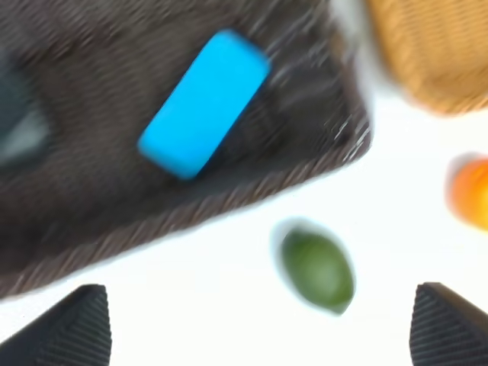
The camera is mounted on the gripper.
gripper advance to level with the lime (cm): 19
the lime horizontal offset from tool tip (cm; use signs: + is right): +5
